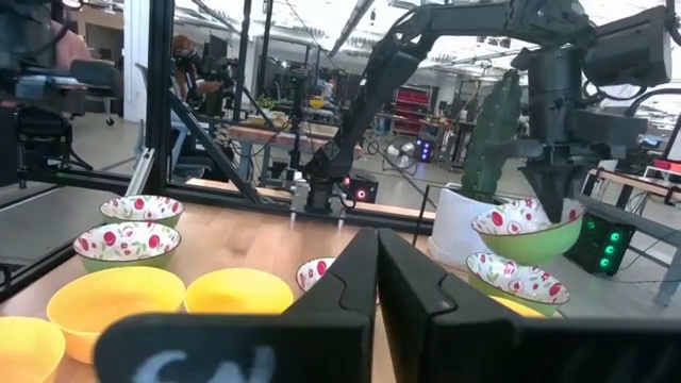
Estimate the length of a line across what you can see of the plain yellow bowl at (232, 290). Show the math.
True size ≈ 12.4 cm
Opposite edges: (187, 290), (291, 290)
Size in the image = 291 − 187 = 104 px
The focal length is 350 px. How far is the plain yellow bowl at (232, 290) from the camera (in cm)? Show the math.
Distance = focal length × true size / size in the image = 350 × 12.4 / 104 = 41.7 cm
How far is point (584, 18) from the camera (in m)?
0.40
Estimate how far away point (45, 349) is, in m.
0.30
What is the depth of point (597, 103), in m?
0.40
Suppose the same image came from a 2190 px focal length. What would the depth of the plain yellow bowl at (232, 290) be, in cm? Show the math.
Distance = focal length × true size / size in the image = 2190 × 12.4 / 104 = 261.1 cm
